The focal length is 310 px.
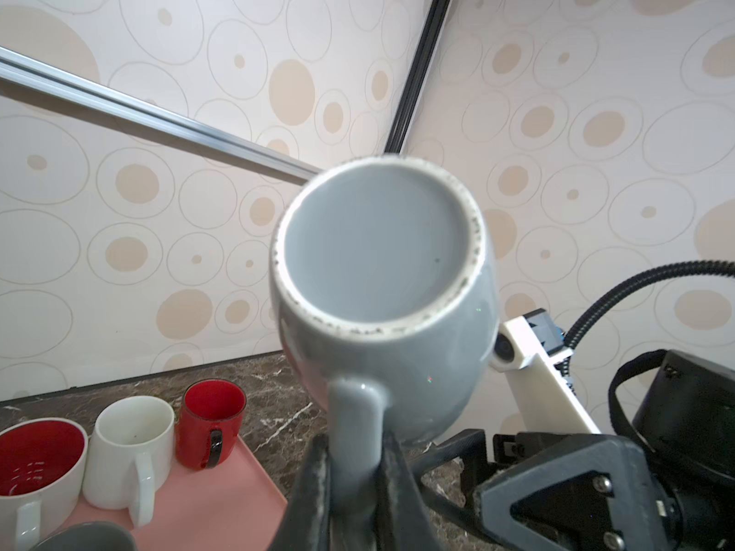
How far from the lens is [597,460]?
0.512ft

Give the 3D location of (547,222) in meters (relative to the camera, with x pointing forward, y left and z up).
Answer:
(0.622, -0.350, 0.097)

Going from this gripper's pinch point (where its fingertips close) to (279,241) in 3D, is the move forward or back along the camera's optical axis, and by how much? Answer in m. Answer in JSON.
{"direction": "back", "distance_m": 0.030}

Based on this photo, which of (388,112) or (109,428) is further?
(388,112)

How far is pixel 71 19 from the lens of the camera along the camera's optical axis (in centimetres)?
35.4

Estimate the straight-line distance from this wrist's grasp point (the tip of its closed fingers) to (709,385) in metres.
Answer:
0.23

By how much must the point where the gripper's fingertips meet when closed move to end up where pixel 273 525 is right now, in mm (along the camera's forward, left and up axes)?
(304, 119, -256)

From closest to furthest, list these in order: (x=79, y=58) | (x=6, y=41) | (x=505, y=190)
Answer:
1. (x=6, y=41)
2. (x=79, y=58)
3. (x=505, y=190)

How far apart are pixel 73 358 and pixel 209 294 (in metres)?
0.23

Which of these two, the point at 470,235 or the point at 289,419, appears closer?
the point at 470,235

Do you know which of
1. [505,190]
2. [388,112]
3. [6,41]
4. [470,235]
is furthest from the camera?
[388,112]

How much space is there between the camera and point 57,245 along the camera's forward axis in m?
0.42

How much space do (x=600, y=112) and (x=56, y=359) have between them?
1005 mm

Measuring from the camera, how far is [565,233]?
60.3cm

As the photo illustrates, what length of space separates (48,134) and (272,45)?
354 millimetres

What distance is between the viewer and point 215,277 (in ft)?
2.03

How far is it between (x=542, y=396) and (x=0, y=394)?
2.305 ft

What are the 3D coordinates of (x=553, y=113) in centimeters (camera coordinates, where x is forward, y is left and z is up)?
(61.9, -36.1, 29.4)

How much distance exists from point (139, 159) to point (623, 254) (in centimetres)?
80.5

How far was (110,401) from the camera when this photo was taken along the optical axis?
47.5cm

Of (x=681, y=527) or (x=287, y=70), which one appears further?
(x=287, y=70)

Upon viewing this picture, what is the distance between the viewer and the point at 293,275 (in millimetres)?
63

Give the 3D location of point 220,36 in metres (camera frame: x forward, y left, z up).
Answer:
(0.470, 0.231, 0.349)

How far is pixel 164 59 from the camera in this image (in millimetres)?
430

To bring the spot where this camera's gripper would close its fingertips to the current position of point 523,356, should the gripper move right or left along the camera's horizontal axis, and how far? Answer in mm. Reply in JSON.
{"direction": "right", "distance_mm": 112}

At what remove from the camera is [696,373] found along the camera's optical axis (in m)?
0.20

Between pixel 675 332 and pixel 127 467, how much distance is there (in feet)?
2.57
